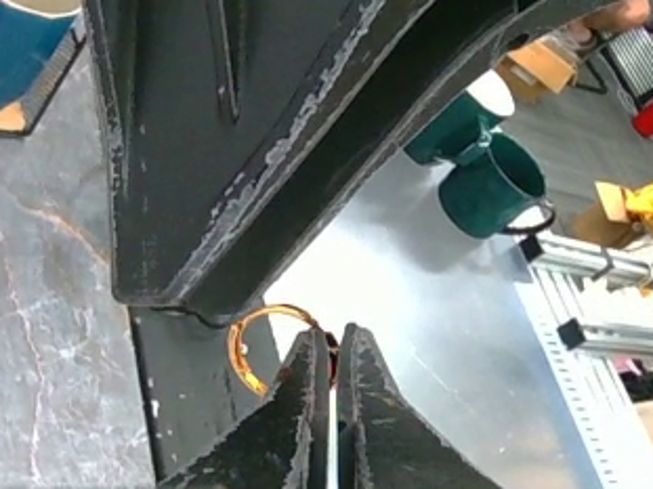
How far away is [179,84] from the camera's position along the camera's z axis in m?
0.141

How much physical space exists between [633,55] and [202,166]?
168.72 inches

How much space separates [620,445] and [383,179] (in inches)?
14.55

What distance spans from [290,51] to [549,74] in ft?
11.536

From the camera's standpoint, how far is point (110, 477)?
0.488m

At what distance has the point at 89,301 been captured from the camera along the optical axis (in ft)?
1.793

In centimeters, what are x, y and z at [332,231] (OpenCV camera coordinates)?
(0.6, -1.2, 75.0)

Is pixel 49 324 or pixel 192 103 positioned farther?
pixel 49 324

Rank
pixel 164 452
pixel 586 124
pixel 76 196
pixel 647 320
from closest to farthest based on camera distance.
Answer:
pixel 164 452 → pixel 76 196 → pixel 647 320 → pixel 586 124

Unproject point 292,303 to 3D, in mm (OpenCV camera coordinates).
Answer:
(-27, 47, 662)

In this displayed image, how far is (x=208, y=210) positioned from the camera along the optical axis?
13.8 cm

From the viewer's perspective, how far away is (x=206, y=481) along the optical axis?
3.11 inches

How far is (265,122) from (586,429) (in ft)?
2.522

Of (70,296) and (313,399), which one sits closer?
(313,399)

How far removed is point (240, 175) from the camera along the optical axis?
0.135 metres

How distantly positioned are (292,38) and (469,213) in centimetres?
75.4

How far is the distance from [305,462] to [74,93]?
61.0 centimetres

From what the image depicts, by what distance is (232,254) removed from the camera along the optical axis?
0.165 meters

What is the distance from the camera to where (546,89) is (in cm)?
354.4

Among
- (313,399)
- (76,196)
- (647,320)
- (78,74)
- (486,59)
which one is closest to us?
(313,399)

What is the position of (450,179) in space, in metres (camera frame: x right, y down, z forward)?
(0.134, -0.070, 0.888)

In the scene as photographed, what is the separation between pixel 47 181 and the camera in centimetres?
58.1
